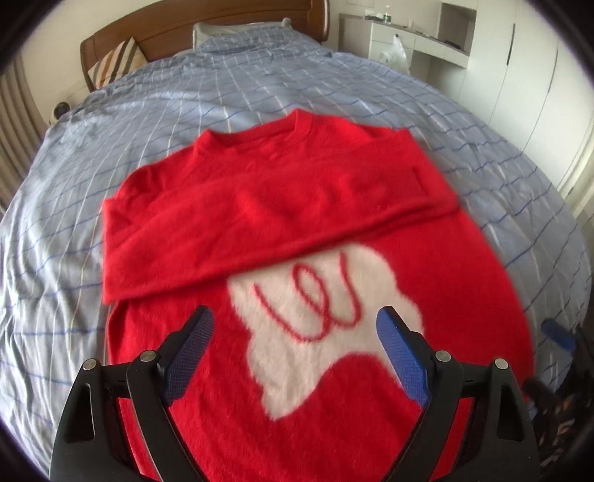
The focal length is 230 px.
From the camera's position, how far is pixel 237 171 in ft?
0.74

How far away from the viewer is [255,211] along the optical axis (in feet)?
0.59

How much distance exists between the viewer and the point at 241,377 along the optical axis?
119mm

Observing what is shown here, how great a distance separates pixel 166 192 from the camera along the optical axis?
21.1 cm

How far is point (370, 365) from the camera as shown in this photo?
0.12 m

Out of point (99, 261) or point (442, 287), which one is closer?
point (442, 287)

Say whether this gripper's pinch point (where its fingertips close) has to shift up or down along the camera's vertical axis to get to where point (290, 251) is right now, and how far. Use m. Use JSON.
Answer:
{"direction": "up", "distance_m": 0.031}

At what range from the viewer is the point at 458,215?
7.39 inches

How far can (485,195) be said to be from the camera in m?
0.21

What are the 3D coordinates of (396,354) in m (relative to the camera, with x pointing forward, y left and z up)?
(0.082, -0.043, -0.046)

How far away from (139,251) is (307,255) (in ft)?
0.45

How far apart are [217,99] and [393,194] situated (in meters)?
0.40

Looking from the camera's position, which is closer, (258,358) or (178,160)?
(258,358)

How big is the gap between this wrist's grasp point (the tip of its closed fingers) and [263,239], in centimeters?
5.8

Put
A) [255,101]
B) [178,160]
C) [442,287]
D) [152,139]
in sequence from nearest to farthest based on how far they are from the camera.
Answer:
[442,287] < [178,160] < [152,139] < [255,101]

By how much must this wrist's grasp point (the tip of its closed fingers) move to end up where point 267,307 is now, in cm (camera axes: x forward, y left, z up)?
(1.4, 1.7, -0.5)

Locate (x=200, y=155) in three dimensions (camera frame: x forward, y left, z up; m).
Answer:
(0.247, 0.114, 0.111)

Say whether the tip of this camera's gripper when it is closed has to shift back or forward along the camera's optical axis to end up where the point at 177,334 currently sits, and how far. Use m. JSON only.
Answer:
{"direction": "back", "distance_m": 0.050}

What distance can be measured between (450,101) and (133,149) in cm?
69.8

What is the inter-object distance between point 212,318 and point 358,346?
0.286ft

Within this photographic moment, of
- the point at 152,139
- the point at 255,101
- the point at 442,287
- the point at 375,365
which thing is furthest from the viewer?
the point at 255,101

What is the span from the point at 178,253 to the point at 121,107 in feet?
2.48

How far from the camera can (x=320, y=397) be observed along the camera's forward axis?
112mm

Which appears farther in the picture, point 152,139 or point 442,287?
point 152,139

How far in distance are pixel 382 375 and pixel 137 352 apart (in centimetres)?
16.6

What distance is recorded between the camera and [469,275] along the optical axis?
0.15 meters

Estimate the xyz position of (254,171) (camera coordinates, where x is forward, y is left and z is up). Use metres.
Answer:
(0.223, 0.040, 0.077)
